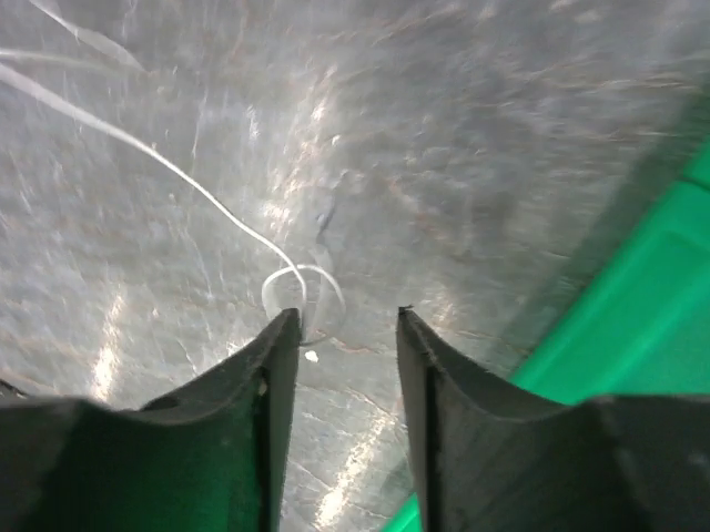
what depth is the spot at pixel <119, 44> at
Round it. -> approximately 0.21m
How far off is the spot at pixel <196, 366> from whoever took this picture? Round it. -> approximately 0.26m
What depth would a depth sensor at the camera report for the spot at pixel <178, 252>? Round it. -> approximately 0.24m
